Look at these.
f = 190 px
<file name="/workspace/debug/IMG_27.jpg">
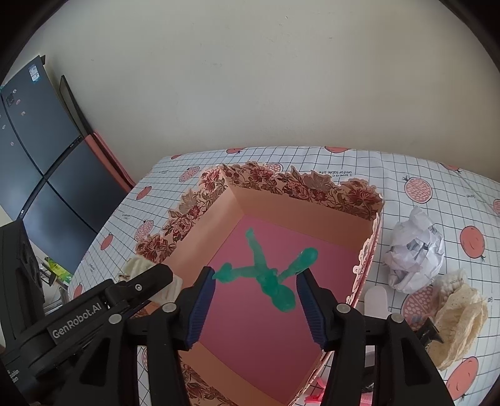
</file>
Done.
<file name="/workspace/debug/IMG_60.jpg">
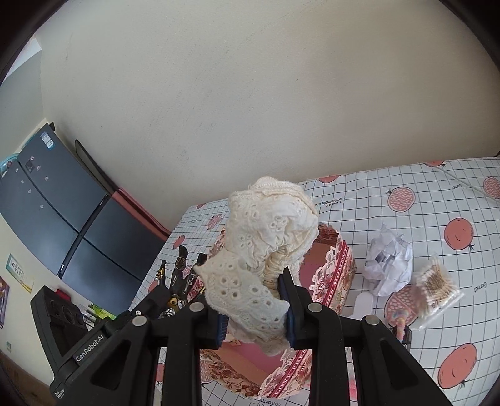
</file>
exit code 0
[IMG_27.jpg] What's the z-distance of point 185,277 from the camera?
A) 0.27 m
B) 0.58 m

A

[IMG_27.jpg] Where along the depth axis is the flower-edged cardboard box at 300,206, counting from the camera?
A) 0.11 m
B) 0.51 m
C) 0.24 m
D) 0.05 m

C

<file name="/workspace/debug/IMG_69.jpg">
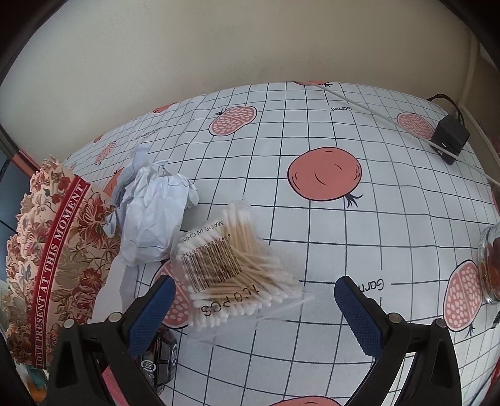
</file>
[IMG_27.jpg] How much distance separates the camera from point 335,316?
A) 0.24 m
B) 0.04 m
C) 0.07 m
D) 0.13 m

C

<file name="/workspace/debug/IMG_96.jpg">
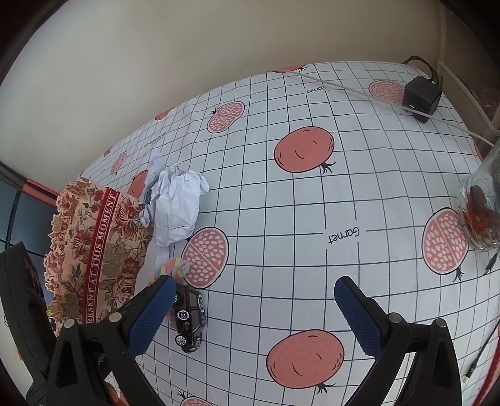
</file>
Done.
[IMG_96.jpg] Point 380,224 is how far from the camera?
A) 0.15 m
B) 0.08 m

A

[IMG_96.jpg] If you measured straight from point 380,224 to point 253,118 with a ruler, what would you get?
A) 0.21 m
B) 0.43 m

A

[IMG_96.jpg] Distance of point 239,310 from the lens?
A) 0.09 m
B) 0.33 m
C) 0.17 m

C

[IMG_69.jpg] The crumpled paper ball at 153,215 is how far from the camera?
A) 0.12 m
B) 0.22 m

A

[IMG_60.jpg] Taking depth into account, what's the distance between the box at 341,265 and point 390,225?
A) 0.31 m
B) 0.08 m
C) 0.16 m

C

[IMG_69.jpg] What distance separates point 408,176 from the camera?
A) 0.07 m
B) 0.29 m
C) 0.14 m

C

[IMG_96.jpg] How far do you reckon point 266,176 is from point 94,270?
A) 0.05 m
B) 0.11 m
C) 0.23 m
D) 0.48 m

C

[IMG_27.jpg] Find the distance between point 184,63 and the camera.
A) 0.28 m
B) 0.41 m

B

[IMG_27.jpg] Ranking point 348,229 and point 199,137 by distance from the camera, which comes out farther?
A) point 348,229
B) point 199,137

B

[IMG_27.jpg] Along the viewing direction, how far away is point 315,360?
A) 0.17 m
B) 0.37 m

A

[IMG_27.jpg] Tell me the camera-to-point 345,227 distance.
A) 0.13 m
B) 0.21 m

B

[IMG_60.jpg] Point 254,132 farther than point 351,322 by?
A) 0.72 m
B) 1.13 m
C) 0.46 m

C

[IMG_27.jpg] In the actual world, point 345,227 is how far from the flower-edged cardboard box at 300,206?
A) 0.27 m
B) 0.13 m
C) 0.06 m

C

